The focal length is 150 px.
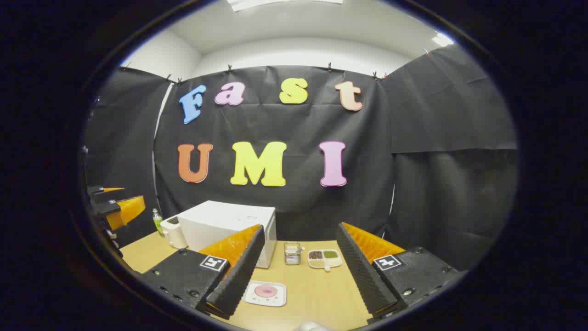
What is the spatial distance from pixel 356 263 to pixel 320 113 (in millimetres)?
905

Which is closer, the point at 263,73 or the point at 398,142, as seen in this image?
the point at 398,142

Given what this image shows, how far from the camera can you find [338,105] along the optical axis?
83.4cm

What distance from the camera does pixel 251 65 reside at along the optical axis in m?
0.821

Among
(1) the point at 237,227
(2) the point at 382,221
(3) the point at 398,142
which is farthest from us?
(2) the point at 382,221

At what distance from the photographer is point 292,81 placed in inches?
32.79

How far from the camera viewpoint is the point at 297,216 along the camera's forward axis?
88.5 cm

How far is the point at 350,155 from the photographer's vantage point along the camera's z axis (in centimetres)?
83.4

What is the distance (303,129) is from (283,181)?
381 mm

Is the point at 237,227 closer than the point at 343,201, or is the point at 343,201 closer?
the point at 237,227

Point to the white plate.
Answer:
(265, 293)

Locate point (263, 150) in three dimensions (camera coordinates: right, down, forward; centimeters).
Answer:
(-19.8, -13.1, 87.6)

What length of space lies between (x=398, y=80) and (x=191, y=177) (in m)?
1.606

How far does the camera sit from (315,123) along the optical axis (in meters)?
0.848

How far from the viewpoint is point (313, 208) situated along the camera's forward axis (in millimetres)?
878

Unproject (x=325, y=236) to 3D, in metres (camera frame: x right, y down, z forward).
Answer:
(0.203, 0.517, 0.880)

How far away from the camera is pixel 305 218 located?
88.3cm

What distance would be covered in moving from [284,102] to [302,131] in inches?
10.15
